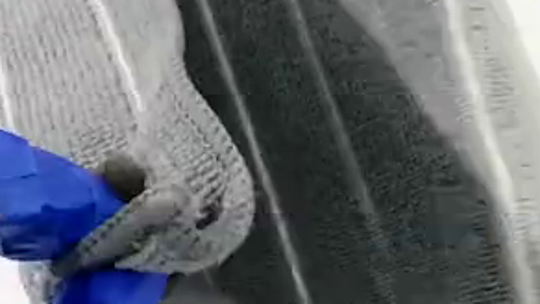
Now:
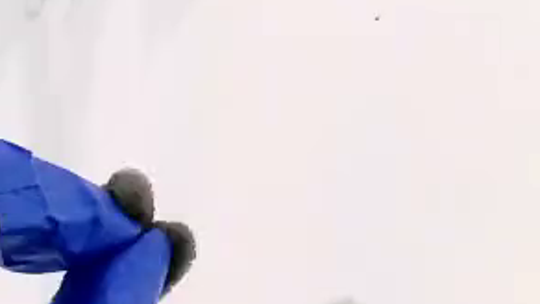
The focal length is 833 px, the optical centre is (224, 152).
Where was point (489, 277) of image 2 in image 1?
out of view
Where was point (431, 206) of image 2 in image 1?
out of view
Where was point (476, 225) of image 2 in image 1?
out of view
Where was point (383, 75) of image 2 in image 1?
out of view
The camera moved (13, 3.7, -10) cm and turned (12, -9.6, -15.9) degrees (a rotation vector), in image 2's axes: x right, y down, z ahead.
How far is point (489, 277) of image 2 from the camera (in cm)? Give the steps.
In image 1: out of view, so can't triangulate
Estimated depth ≈ 11.2 cm
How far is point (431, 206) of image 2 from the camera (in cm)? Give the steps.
In image 1: out of view, so can't triangulate
Estimated depth ≈ 12.3 cm
